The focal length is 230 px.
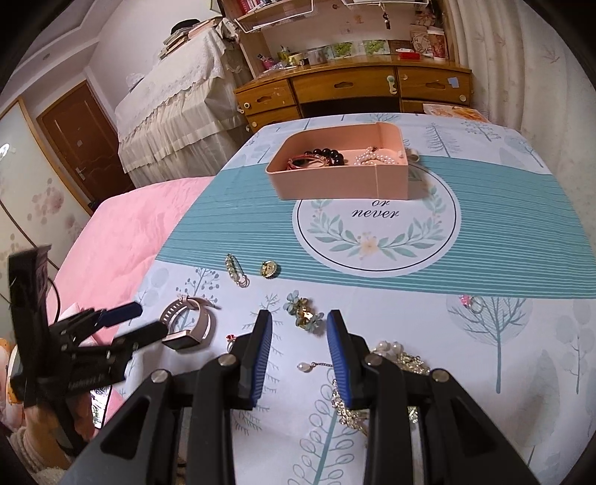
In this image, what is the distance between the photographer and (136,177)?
1.752 m

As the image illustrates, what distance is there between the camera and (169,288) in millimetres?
272

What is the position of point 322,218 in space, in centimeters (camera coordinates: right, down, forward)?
(2.7, -4.4, 26.1)

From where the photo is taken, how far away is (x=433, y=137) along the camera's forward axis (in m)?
0.310

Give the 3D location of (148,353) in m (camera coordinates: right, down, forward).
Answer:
(-0.185, 0.119, 0.217)

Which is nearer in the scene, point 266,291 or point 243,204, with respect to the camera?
point 266,291

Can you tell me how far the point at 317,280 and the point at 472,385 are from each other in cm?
16.9

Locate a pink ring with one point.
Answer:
(469, 301)

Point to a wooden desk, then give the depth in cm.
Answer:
(354, 90), 80.2 cm

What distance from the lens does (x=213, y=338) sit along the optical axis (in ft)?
0.683

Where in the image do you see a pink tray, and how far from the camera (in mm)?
(335,183), 257 mm

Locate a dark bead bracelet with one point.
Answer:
(326, 152)

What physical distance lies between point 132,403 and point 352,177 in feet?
0.872

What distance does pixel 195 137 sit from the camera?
1182 millimetres

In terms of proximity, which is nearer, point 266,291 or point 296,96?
point 266,291

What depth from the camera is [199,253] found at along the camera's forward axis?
29.3 cm

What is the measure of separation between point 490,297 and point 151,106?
2020 mm

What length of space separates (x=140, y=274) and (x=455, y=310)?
2.282 ft

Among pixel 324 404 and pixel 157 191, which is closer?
pixel 324 404

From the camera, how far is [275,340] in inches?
7.48

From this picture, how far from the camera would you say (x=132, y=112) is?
1278 mm

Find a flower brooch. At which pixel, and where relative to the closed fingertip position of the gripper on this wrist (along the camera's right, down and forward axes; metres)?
[304,313], offset (0.003, 0.012, 0.061)
